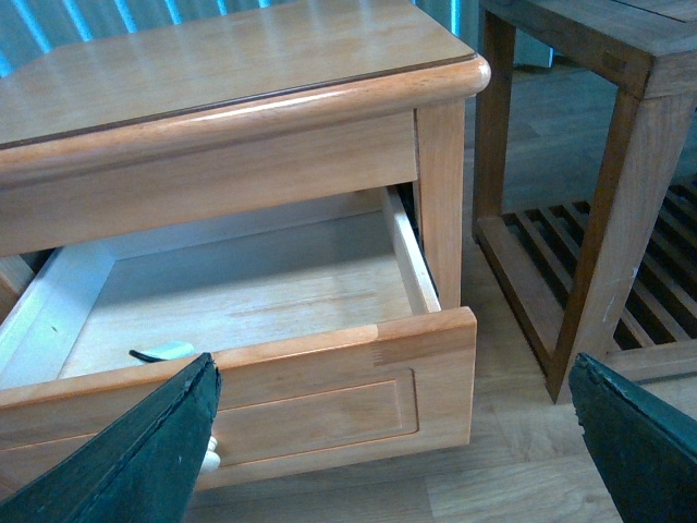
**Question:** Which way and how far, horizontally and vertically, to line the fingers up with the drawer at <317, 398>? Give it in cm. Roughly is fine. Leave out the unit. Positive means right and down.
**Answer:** [-3, 15]

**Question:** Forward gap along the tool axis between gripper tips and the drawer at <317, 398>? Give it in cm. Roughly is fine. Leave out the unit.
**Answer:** 13

